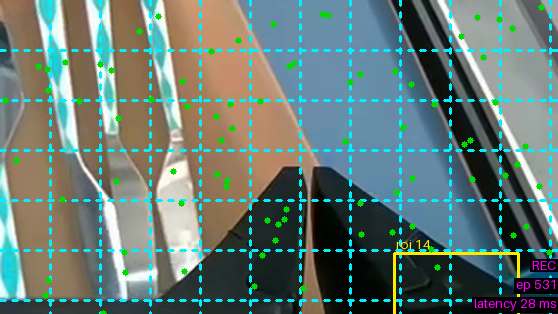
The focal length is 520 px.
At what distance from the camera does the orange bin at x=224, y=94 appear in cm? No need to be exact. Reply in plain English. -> The picture puts the orange bin at x=224, y=94 at a depth of 28 cm.
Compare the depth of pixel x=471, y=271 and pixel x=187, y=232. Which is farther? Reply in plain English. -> Seen from the camera, of pixel x=471, y=271 and pixel x=187, y=232 the further one is pixel x=187, y=232.
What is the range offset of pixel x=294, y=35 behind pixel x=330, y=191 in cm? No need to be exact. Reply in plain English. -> The depth offset of pixel x=294, y=35 relative to pixel x=330, y=191 is 23 cm.
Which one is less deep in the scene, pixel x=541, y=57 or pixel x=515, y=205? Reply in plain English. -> Checking pixel x=541, y=57 against pixel x=515, y=205, the one with less depth is pixel x=515, y=205.
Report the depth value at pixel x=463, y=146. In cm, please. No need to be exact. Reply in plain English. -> Pixel x=463, y=146 lies at roughly 31 cm from the camera.
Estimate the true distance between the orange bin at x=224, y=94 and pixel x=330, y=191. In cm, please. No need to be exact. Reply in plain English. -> The 3D distance between the orange bin at x=224, y=94 and pixel x=330, y=191 comes to 20 cm.
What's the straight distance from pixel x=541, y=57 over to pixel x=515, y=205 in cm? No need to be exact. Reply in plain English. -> The 3D distance between pixel x=541, y=57 and pixel x=515, y=205 comes to 137 cm.
